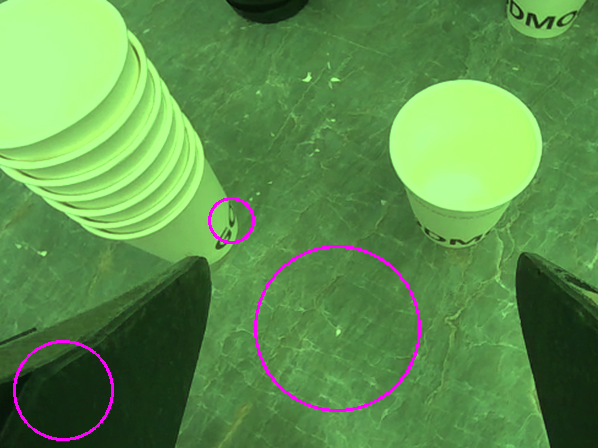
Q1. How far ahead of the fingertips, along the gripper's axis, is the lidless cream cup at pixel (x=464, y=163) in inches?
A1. 7.3 inches

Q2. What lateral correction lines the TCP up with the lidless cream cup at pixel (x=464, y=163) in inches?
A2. right by 2.9 inches

